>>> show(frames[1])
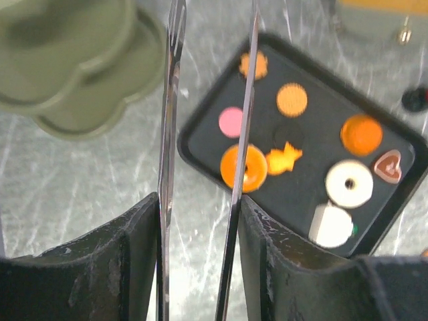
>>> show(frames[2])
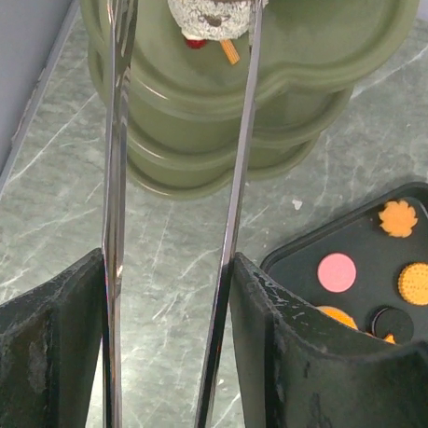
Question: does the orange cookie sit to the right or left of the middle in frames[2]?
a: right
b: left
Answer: a: right

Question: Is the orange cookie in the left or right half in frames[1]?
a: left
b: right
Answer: b: right

